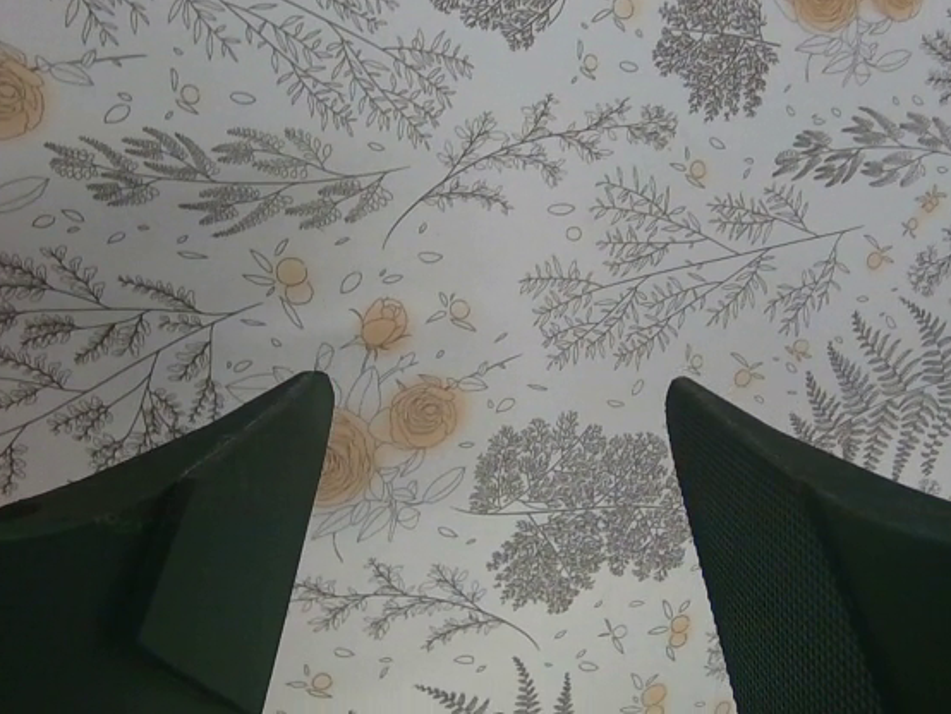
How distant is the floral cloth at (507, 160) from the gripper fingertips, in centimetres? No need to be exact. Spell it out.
Thirteen centimetres
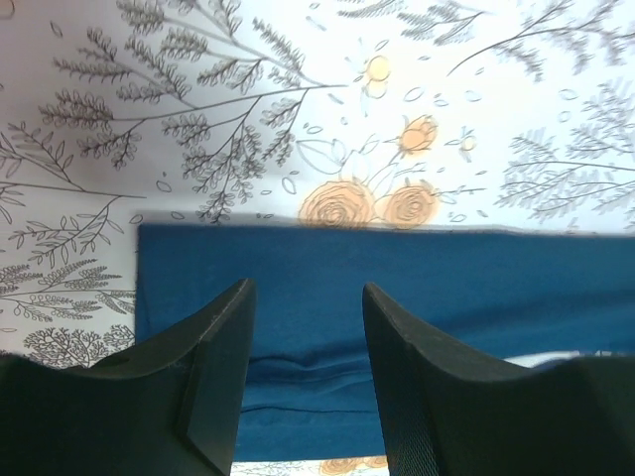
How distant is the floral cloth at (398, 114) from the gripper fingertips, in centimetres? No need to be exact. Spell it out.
Nine centimetres
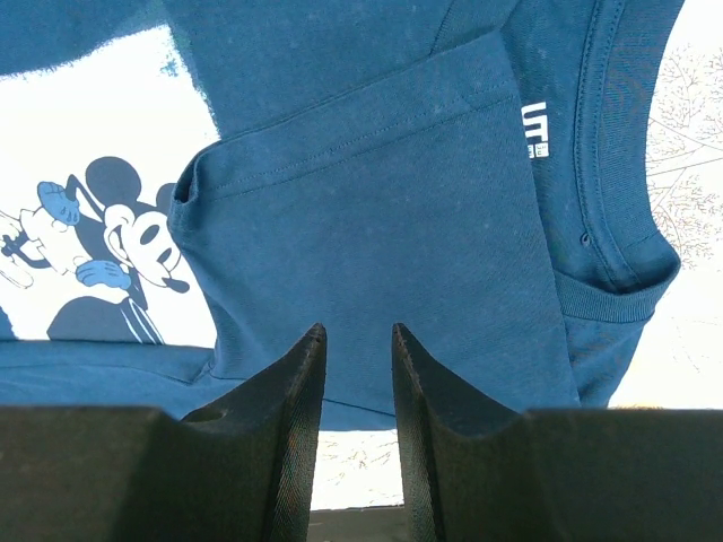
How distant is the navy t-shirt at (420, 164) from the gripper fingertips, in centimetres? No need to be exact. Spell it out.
Eight centimetres
